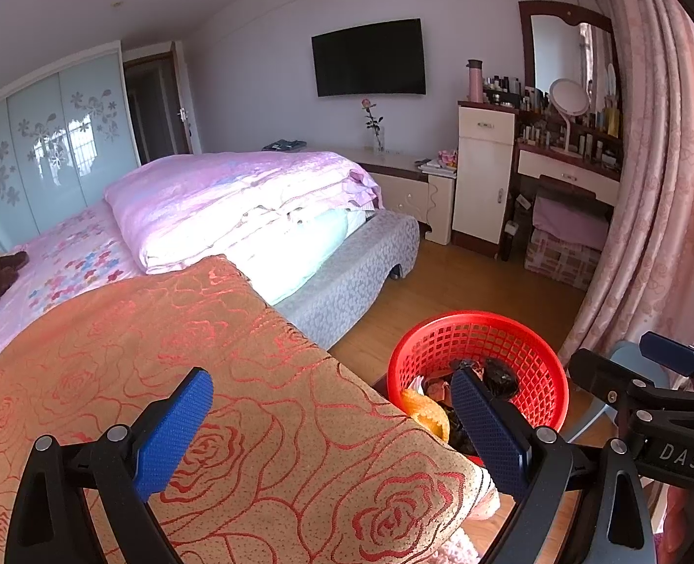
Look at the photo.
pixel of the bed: column 233, row 199
